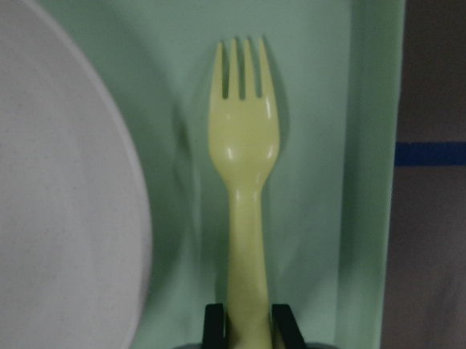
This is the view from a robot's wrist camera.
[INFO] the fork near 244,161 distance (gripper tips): 0.07 metres
